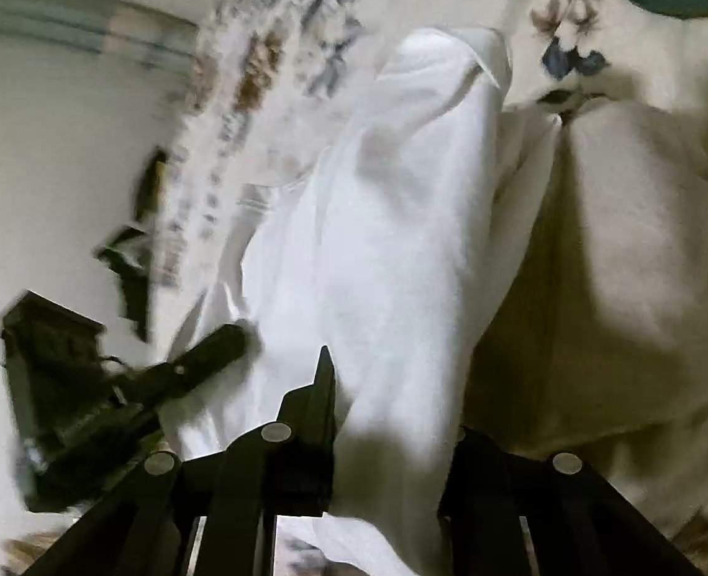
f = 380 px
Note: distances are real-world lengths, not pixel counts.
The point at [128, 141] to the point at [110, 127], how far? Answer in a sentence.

I get 126 millimeters.

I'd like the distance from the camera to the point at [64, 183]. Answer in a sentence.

That's 1355 millimeters.

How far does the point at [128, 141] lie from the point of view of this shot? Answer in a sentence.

The point at [128, 141] sits about 1548 millimeters away.

